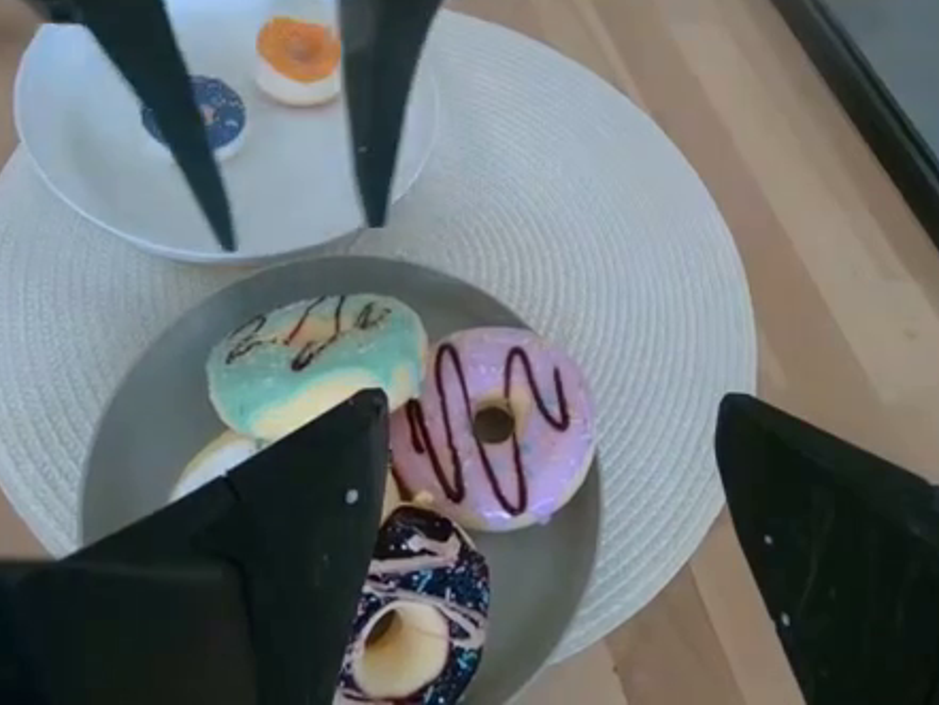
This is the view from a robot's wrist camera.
If a hand at the photo's centre retreats from the small orange donut @ [301, 50], does it go left or right?
Right.
Pushing the grey plate @ [133, 429] from its left side in the image, would it travel toward the edge or the middle of the photo?
The middle.
To bring the grey plate @ [133, 429] to the middle of the view, should the viewport pan left or right?
Left.
